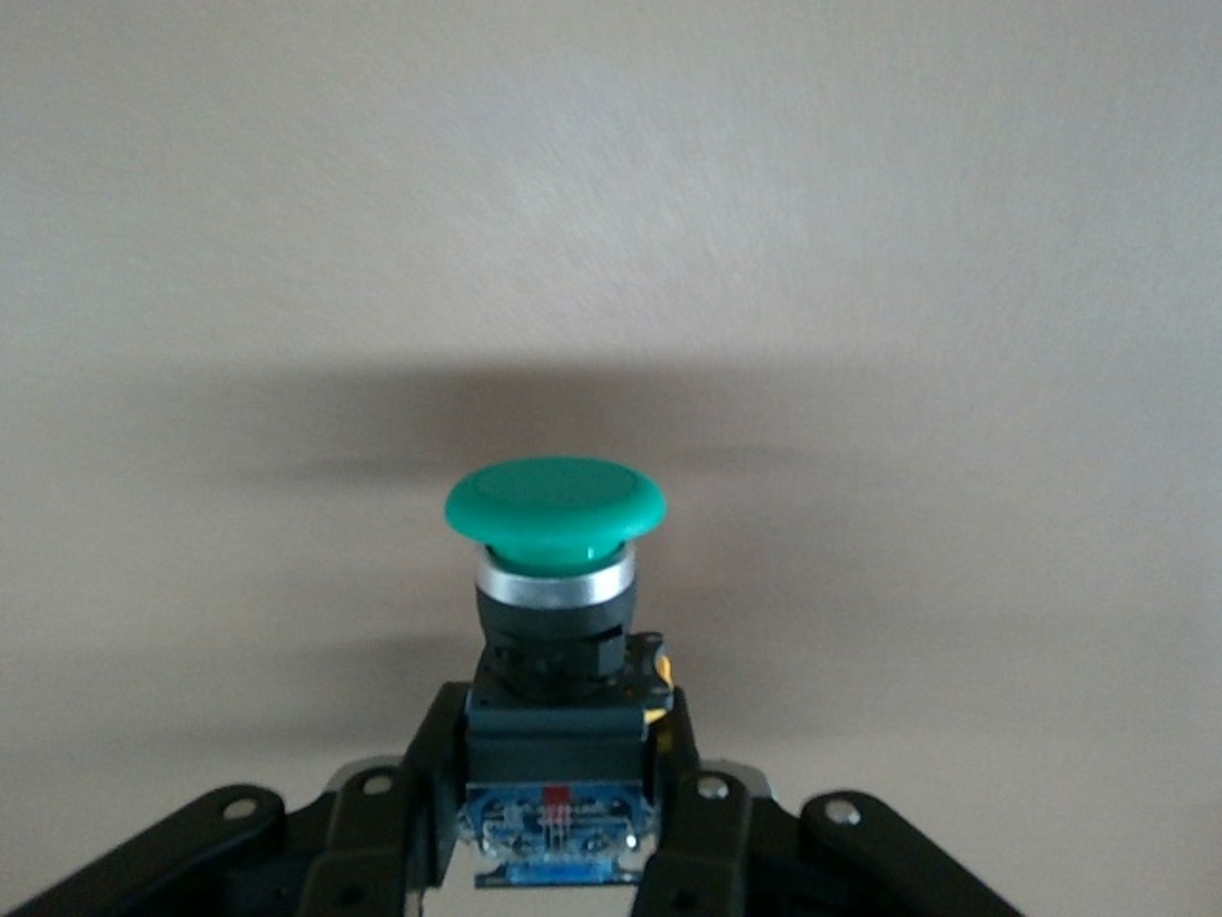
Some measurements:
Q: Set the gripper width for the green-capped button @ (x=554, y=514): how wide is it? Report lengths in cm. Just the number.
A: 3.9
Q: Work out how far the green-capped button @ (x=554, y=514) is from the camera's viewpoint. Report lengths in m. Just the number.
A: 0.129
